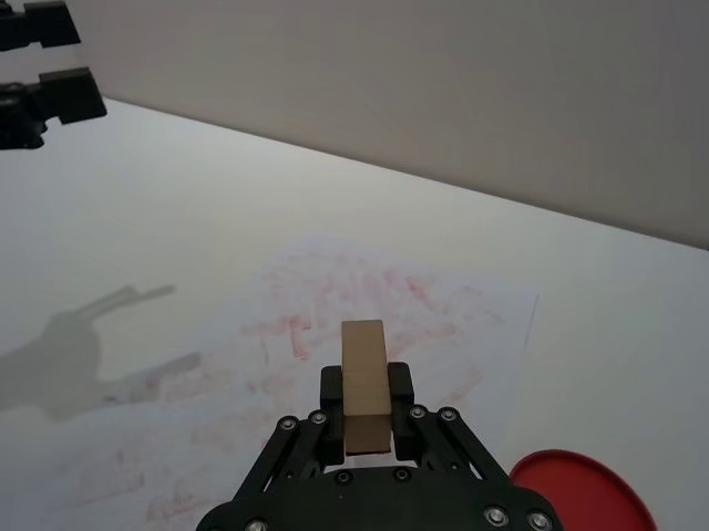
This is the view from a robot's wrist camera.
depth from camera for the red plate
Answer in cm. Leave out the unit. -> 20.3
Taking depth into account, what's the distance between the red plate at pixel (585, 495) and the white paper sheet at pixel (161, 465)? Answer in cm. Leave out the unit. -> 20.4
